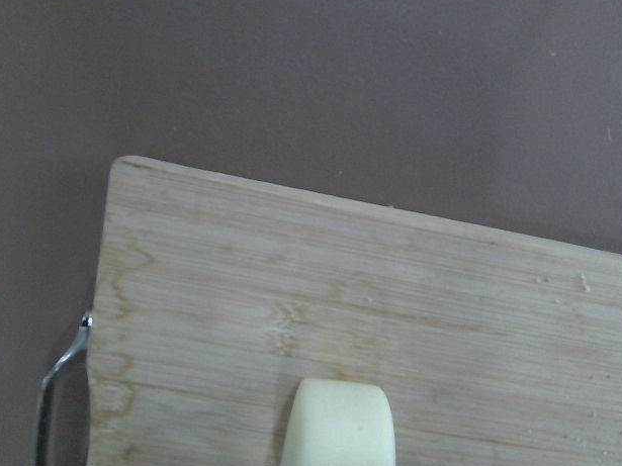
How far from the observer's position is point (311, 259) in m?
0.173

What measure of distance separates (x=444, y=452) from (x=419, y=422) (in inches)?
0.72

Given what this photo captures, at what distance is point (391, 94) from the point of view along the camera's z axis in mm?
183

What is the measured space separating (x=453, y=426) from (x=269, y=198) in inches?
4.67

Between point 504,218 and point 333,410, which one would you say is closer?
point 333,410

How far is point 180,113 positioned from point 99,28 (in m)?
0.041

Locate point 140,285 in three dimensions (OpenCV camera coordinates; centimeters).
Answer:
(-6.2, 1.9, 17.1)

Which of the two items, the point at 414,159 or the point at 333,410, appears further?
the point at 414,159

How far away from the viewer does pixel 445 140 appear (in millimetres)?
187

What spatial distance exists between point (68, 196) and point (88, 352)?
2.38 inches

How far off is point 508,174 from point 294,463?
0.138 m

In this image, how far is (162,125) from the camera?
18.0 cm

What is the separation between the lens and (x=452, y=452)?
19.2cm

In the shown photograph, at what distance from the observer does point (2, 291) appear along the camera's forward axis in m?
0.189

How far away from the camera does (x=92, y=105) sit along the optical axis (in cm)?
17.7

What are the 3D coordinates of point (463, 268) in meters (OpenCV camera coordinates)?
(0.058, 0.014, 0.179)

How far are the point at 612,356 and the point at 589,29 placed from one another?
0.430 ft

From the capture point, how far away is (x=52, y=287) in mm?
190

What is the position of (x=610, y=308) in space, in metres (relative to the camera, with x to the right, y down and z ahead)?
(0.120, 0.030, 0.186)

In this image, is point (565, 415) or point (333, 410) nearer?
point (333, 410)

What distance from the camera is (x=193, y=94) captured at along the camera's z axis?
178 millimetres
